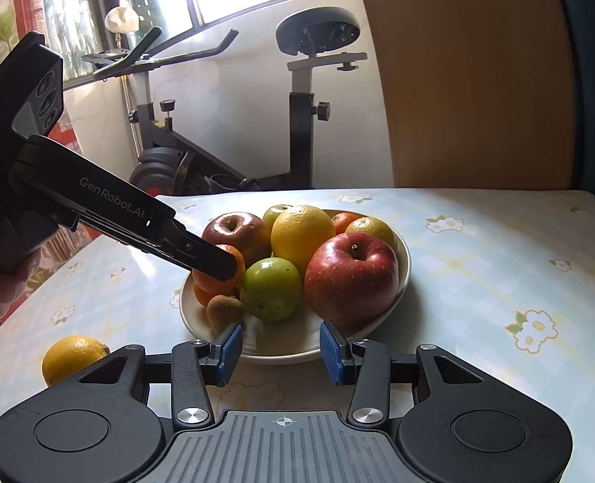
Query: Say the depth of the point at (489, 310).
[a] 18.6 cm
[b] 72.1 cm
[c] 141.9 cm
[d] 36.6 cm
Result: [a]
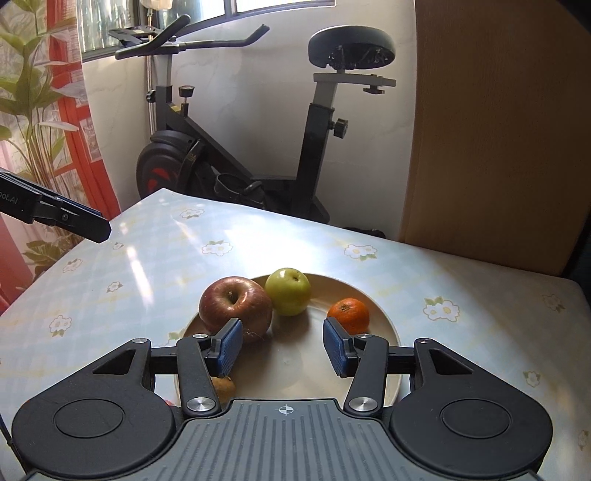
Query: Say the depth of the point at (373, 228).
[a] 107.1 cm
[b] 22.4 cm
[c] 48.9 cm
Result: [a]
